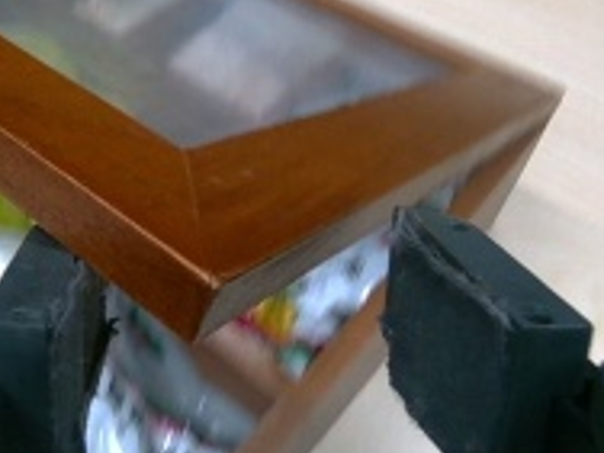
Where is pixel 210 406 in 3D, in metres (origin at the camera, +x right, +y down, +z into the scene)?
(-0.023, 0.045, 0.175)

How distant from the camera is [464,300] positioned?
3.11 inches

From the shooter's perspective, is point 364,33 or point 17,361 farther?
point 364,33

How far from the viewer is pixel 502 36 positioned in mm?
357

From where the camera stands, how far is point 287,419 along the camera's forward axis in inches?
6.34

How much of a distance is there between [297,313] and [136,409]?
4.9cm

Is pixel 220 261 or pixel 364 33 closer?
pixel 220 261

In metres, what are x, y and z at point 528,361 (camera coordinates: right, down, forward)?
(0.022, 0.013, 0.073)

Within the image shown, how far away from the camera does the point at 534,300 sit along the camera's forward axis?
0.077 meters

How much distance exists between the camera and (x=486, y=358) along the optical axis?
0.250 ft

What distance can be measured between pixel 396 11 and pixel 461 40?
35 mm

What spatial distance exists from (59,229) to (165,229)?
1.5 centimetres

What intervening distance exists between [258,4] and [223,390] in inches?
5.92

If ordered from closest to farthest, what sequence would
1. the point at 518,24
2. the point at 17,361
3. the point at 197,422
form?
the point at 17,361, the point at 197,422, the point at 518,24

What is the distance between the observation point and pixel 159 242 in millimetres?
74

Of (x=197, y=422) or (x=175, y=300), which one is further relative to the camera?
(x=197, y=422)

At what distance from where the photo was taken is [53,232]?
0.082m

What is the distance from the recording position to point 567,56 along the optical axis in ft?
1.158

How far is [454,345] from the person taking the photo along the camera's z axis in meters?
0.081

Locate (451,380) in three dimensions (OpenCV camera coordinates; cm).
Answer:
(1.6, 1.7, 8.3)

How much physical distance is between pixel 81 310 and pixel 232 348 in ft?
0.335

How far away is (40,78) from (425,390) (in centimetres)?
6.7

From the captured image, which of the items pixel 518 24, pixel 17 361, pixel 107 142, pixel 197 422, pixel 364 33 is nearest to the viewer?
pixel 17 361
